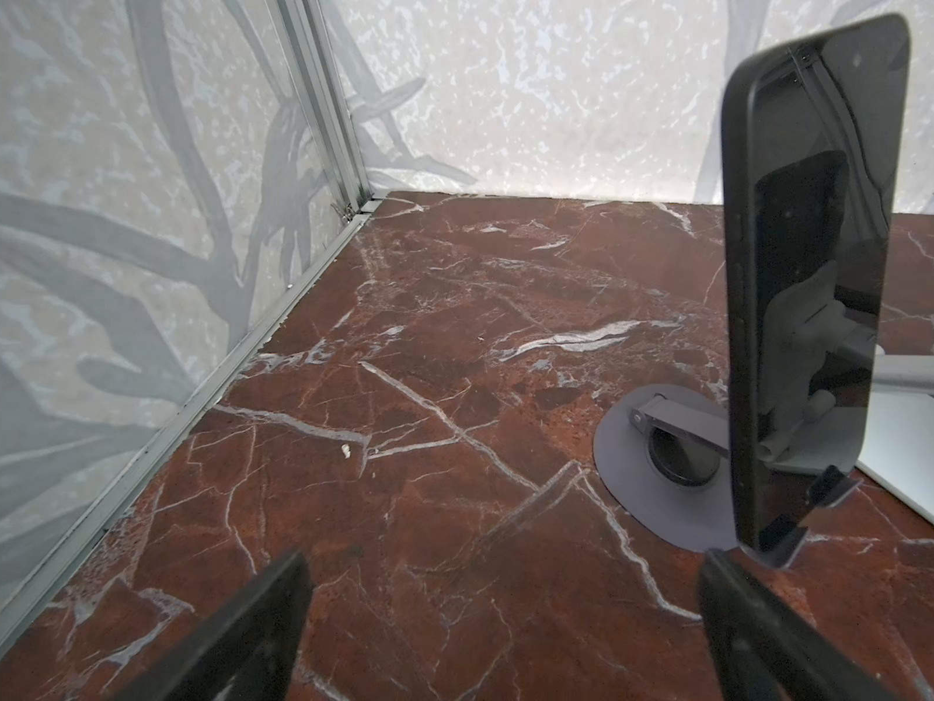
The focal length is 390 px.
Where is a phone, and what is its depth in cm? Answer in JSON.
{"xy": [811, 115], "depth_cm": 9.6}
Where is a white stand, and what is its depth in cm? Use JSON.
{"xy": [916, 439], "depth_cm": 18.3}
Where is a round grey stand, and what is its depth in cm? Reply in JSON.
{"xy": [687, 514], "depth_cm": 18.0}
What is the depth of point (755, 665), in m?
0.077
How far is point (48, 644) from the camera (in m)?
0.162
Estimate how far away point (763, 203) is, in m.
0.096
